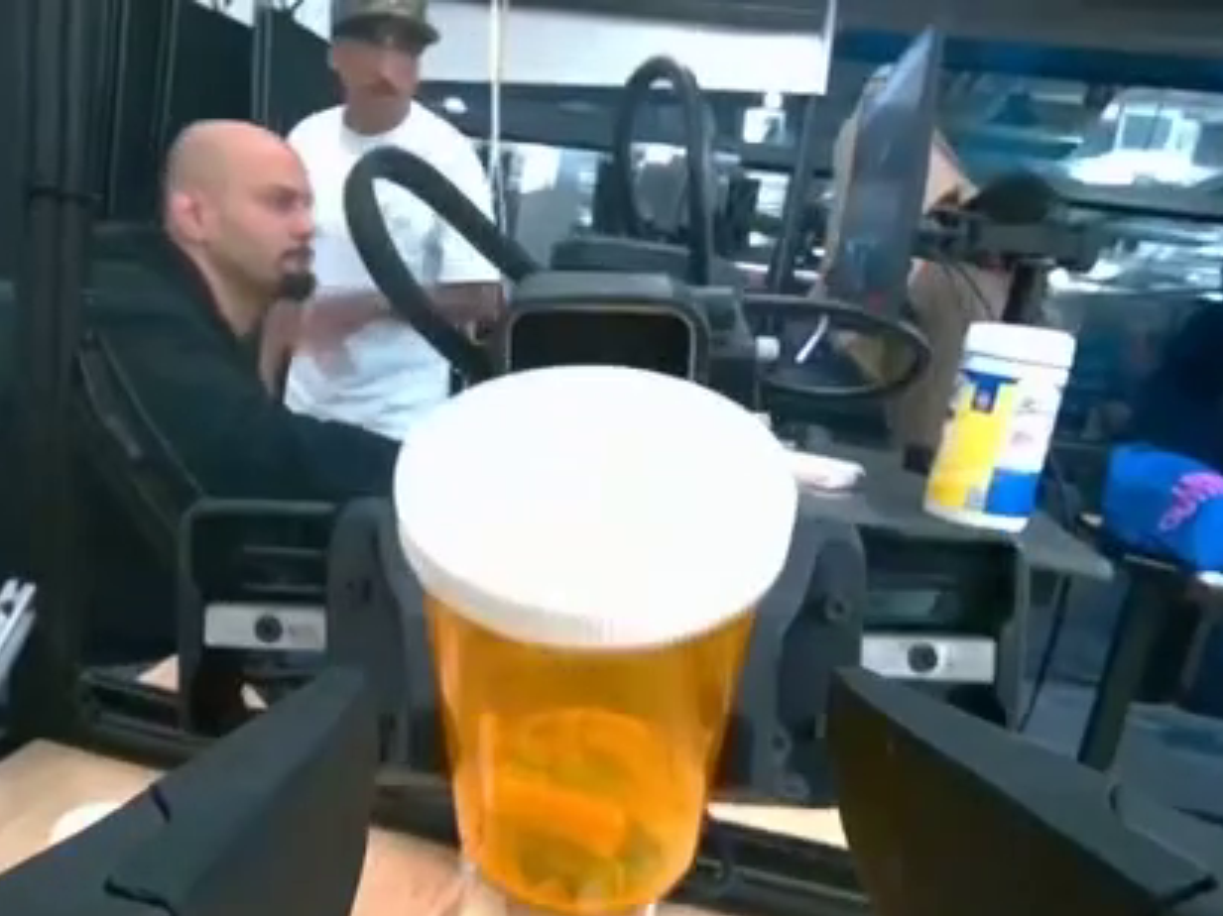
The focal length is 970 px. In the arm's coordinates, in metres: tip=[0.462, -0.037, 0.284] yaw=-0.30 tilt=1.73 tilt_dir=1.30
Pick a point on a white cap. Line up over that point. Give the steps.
White cap: at (596, 486)
Where the gripper would land: (617, 698)
Error right in the image: about -0.006 m
Error up in the image: about 0.007 m
Image right, in the arm's axes = (cos(yaw), sin(yaw)) = (cos(-0.30), sin(-0.30)) = (0.955, -0.296)
Image up, in the arm's axes = (-sin(yaw), cos(yaw)) = (0.296, 0.955)
Move = error right * image right + error up * image up = -0.006 * (0.955, -0.296) + 0.007 * (0.296, 0.955) = (-0.004, 0.008) m
Goal = tip + move = (0.462, -0.037) + (-0.004, 0.008) = (0.458, -0.029) m
Distance to move = sqrt((-0.004)^2 + 0.008^2) = 0.009 m
Lined up before moving (within 0.02 m)? 0.009 < 0.02, so yes
